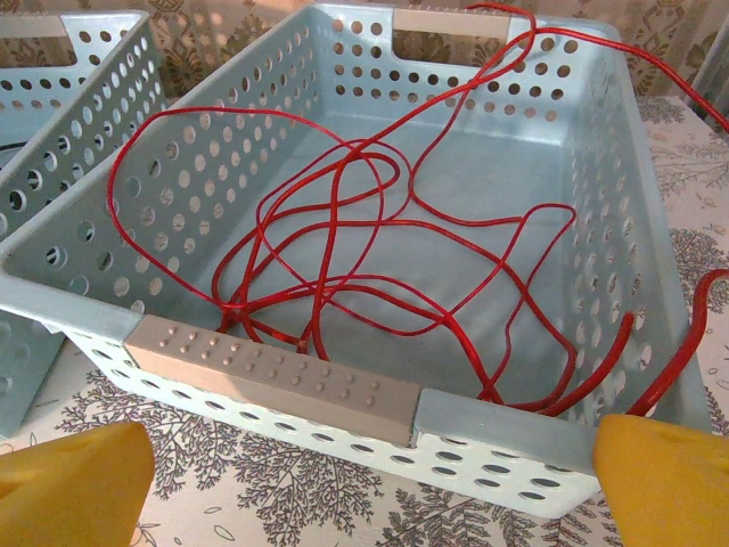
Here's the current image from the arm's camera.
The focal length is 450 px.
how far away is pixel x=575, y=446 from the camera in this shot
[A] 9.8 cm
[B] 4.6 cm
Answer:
A
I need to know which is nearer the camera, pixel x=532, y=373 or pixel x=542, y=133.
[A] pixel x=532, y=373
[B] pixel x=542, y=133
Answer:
A
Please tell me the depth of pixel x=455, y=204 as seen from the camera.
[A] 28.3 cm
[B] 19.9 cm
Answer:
A
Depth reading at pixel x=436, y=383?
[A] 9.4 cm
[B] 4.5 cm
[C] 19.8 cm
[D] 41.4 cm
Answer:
C
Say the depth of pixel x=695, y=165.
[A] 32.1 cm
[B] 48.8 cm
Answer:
A
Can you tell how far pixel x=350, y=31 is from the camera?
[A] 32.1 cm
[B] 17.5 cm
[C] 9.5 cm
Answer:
A
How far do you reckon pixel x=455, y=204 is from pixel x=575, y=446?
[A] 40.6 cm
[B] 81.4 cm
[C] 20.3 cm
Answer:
C
